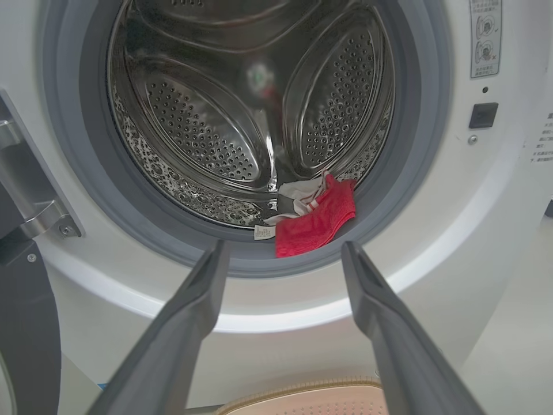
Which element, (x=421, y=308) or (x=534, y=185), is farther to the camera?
(x=421, y=308)

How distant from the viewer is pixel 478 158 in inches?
9.57

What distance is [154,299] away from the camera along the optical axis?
332mm

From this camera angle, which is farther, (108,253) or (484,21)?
(108,253)

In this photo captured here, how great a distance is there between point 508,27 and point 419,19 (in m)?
0.069

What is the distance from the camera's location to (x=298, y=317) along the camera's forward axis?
352mm

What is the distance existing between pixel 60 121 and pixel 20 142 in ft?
0.127

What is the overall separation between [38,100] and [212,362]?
335mm

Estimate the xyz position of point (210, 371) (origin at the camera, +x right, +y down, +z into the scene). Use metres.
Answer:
(-0.090, 0.223, 0.372)

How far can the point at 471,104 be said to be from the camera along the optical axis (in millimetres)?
223

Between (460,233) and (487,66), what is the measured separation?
0.162m

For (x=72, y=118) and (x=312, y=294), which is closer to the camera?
(x=72, y=118)

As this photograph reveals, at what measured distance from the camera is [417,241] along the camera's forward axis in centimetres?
29.2

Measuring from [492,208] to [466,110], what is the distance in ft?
0.358

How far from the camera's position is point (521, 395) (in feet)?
1.602

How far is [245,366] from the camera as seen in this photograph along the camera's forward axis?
0.372m

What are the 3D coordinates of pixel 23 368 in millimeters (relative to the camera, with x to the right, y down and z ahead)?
(-200, 127, 214)

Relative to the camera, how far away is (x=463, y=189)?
25.8 centimetres

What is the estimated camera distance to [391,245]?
0.300m

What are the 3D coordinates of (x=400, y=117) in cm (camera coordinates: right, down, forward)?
(10.6, -7.7, 23.8)

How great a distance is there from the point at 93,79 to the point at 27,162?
0.091 metres
